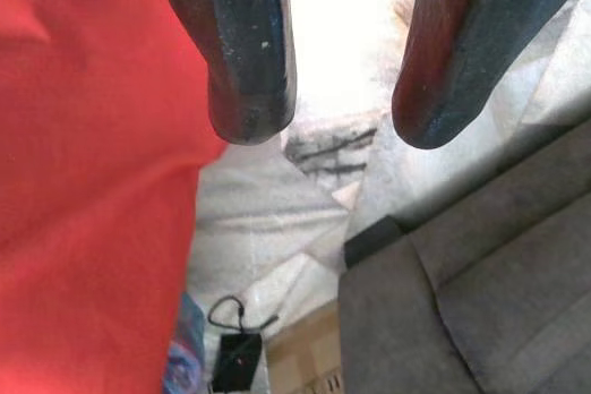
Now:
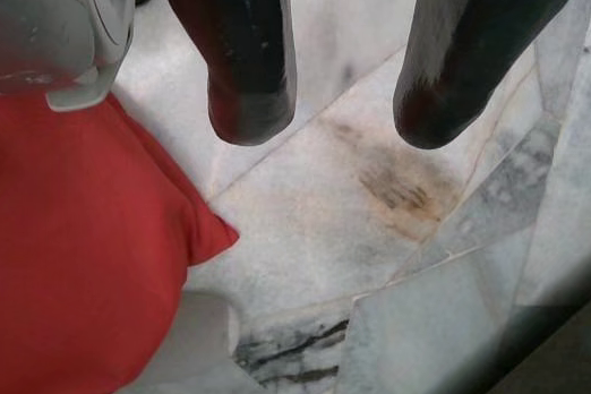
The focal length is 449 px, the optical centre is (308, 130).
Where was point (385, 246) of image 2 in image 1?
hidden
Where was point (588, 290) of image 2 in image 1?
[590, 113]
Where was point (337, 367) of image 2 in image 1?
[365, 164]
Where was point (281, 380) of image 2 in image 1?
[320, 171]
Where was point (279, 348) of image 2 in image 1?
[319, 147]
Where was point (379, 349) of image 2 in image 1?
[401, 152]
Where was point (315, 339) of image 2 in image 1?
[348, 142]
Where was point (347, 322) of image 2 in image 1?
[375, 130]
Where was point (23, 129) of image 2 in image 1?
out of view
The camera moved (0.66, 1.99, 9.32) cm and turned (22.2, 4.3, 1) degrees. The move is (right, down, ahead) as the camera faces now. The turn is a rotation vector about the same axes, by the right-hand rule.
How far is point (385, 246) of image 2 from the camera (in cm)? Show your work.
Match in image 1: hidden, so can't triangulate
Depth ~ 64.9 cm
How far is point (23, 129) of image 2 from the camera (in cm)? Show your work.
Match in image 1: out of view, so can't triangulate
Depth ~ 35.9 cm
